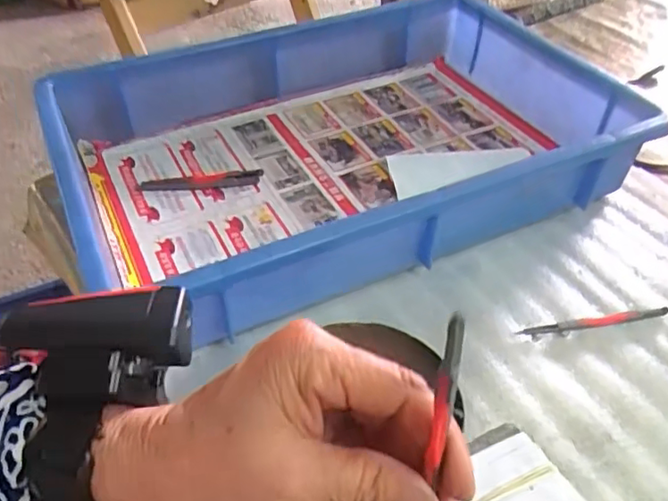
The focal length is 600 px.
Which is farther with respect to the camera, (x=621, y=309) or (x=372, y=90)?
(x=372, y=90)

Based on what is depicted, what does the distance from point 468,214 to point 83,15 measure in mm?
1803

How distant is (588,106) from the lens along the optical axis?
1.681ft

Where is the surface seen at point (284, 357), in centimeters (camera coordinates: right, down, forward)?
(-1.7, 3.8, 21.2)

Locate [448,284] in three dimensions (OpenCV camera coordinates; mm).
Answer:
(82, 24, 434)

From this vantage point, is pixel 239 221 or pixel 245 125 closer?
pixel 239 221

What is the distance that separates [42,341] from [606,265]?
378 mm

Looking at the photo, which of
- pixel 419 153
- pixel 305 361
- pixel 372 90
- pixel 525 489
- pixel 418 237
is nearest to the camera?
pixel 305 361

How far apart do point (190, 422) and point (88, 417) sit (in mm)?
46

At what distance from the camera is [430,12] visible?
60.3 centimetres

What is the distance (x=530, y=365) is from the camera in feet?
1.25

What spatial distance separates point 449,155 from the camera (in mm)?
529

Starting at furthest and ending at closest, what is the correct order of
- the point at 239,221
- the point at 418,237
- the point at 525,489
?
1. the point at 239,221
2. the point at 418,237
3. the point at 525,489

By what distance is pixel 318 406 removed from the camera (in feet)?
0.69

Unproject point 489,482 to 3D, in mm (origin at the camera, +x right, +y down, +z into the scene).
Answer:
(69, 102, 269)

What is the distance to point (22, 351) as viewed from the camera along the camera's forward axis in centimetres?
24.0

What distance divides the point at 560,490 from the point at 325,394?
12.8 centimetres

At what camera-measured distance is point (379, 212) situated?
0.37m

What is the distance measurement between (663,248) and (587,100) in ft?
0.46

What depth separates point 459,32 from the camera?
632 millimetres

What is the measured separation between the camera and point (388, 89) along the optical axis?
61.7cm

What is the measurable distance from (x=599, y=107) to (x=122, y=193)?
40.3 centimetres

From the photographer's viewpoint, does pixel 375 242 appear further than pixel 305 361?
Yes
